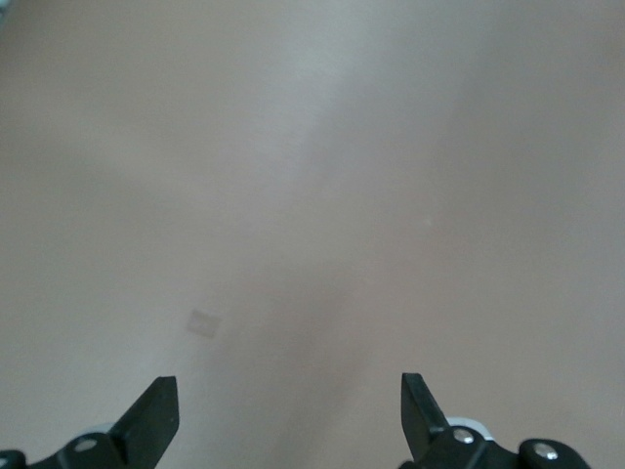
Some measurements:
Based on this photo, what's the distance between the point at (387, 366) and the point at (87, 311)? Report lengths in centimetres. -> ~29.8 cm.
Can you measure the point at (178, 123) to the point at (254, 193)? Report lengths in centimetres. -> ~9.6 cm.
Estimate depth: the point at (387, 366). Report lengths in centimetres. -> ~39.1 cm.
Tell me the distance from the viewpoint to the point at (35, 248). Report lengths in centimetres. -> ~34.5 cm.
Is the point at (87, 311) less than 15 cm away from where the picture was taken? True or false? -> False.
